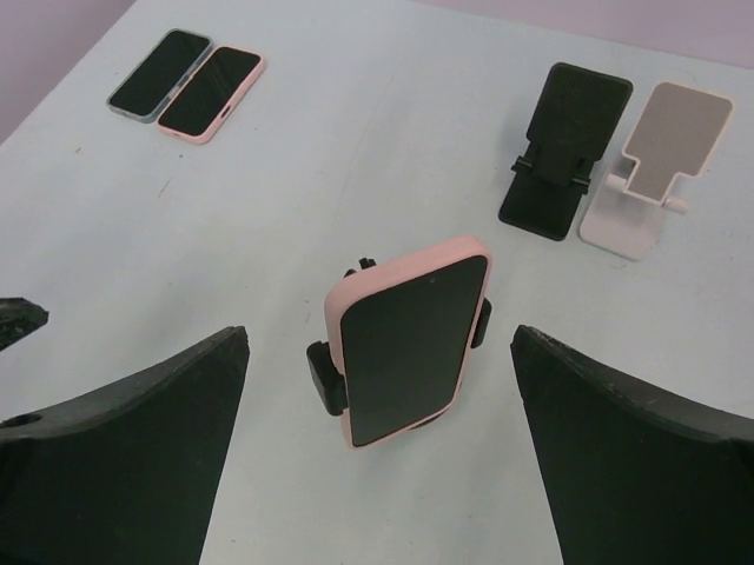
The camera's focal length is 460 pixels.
In image coordinates, must the black phone stand at 582,102 move up or down to reach the pink-cased phone at 362,285?
A) up
B) down
B) down
With the pink phone at 402,318 as the reference, is the black phone stand at 582,102 to its left or right in the image?
A) left
B) right
B) right
As seen in the frame, should the pink phone at 402,318 be carried up or down to reach the black phone stand at 582,102?
A) up
B) down
A) up
Look at the pink-cased phone at 362,285: is the black phone stand at 582,102 to its left or its right in the photo?
A) left
B) right
B) right
